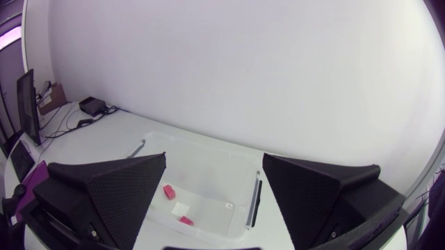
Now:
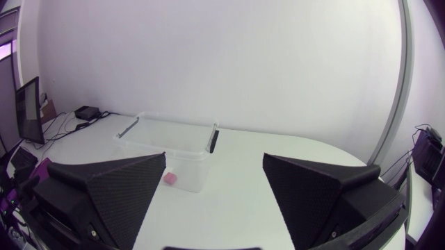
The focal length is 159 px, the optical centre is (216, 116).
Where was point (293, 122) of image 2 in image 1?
[337, 151]
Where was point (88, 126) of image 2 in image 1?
[92, 124]
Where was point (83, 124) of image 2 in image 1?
[86, 121]
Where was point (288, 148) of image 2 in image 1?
hidden
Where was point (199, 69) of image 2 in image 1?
[233, 72]
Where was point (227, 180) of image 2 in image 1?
[257, 230]
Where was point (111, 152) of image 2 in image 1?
hidden
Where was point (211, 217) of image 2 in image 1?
out of view
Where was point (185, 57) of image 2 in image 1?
[215, 52]
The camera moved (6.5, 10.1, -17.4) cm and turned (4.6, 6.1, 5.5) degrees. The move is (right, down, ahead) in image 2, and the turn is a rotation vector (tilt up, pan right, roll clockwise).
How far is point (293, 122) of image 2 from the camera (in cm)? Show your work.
Same point in image 1: (337, 151)
Lens distortion: too large to triangulate
Estimated depth ≈ 67.1 cm
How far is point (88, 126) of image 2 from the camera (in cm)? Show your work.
Same point in image 1: (92, 124)
Lens distortion: too large to triangulate
Estimated depth ≈ 76.3 cm
